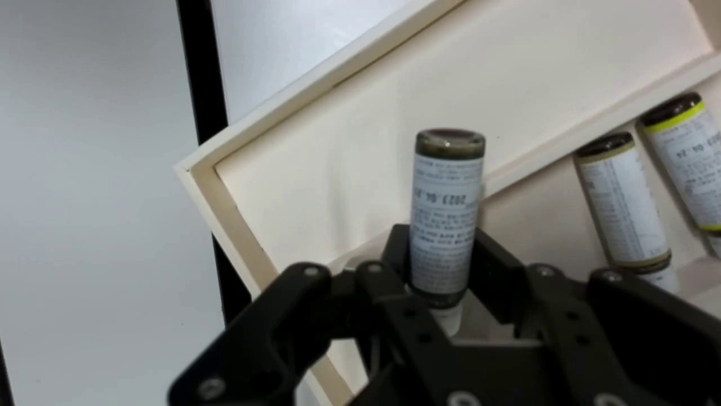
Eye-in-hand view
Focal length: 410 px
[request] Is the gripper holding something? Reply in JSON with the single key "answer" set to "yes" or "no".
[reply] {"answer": "yes"}
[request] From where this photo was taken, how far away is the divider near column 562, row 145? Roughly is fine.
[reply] 19 centimeters
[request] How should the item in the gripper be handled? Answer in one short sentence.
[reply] Grip it gently but firmly around its sides, as it may be glass, and lower it slowly.
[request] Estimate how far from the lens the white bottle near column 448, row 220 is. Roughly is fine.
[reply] 14 centimeters
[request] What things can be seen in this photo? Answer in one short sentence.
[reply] There are small bottles with white labels, a pale box with compartments, a black gripper and a grey-white surface.
